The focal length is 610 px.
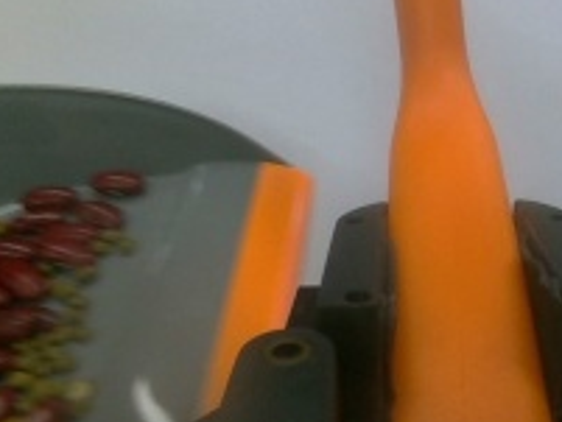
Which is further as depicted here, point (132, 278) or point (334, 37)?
point (334, 37)

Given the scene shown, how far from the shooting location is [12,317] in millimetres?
169

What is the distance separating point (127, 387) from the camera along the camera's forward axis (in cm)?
15.5

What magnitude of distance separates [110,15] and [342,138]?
126 mm

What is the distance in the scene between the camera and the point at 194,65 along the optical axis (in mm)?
250

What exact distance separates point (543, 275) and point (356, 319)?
28mm

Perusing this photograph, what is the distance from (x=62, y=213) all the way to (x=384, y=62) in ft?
0.439

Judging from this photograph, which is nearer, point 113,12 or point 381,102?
point 381,102

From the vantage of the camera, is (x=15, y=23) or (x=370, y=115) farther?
(x=15, y=23)

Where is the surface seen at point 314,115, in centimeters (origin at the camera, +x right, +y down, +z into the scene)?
(1.3, -3.5, 22.5)

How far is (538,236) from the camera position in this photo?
89mm

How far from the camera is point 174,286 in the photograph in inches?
6.86

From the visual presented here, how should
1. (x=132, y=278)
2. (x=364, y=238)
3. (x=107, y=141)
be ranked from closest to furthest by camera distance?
(x=364, y=238) < (x=132, y=278) < (x=107, y=141)

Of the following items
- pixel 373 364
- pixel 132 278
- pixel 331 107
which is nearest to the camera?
pixel 373 364

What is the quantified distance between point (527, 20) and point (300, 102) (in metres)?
0.124

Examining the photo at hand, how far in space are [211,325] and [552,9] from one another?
0.741 feet

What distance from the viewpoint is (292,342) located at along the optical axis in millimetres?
74

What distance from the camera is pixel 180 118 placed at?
214mm

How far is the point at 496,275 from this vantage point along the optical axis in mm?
88

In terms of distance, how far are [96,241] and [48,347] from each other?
3.5cm

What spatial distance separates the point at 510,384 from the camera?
0.248 feet

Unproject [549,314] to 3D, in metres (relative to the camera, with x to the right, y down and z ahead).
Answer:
(0.036, 0.014, 0.077)

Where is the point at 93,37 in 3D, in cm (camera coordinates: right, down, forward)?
(-7.4, -7.0, 26.6)
